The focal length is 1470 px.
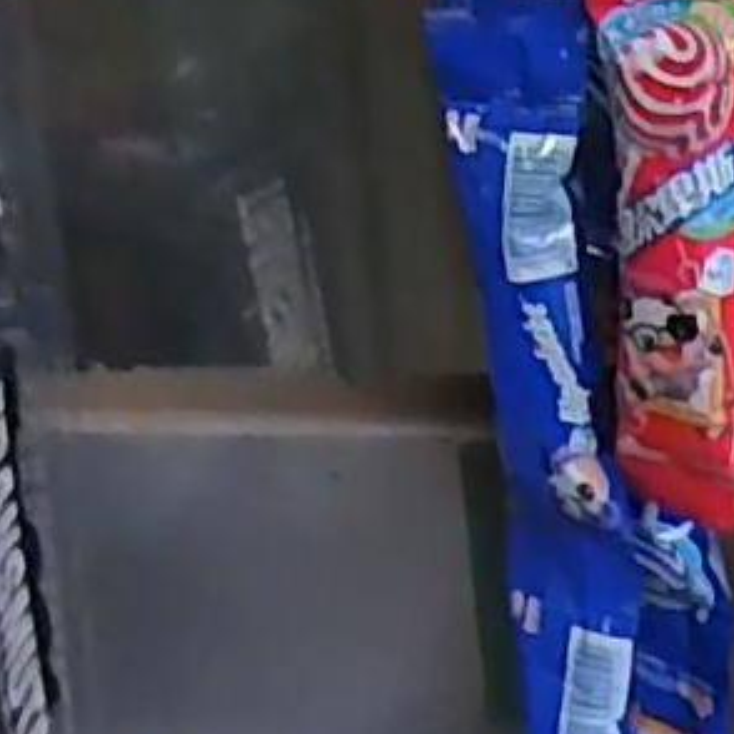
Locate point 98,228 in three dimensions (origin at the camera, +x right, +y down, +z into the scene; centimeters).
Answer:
(-7.6, -4.0, 43.0)

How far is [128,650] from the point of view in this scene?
40.2 centimetres

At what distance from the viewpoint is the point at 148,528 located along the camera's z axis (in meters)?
0.40

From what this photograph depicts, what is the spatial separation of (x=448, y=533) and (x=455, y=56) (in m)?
0.14

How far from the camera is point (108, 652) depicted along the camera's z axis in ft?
1.29

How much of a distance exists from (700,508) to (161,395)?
194mm

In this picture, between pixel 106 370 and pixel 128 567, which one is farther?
pixel 106 370

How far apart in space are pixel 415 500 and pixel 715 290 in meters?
0.14

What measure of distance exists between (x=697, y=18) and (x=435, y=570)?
0.622ft

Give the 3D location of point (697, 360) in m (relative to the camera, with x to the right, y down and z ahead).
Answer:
(0.068, -0.001, 0.299)

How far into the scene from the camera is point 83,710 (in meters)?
0.39

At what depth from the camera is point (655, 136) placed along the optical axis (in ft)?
0.94

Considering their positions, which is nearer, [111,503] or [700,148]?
[700,148]

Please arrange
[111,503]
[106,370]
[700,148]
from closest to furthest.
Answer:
[700,148] < [111,503] < [106,370]

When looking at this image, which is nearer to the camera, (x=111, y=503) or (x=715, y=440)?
(x=715, y=440)

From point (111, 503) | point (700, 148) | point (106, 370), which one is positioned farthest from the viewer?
point (106, 370)

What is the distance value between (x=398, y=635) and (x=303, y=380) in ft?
0.42

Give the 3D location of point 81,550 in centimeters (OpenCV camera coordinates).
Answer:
(-7.0, 4.5, 38.2)

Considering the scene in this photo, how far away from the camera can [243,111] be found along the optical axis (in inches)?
19.31

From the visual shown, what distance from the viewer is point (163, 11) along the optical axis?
44.3 cm

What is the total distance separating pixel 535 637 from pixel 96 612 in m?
0.11

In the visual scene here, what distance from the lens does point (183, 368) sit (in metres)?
0.48

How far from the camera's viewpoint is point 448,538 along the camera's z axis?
41.0 centimetres
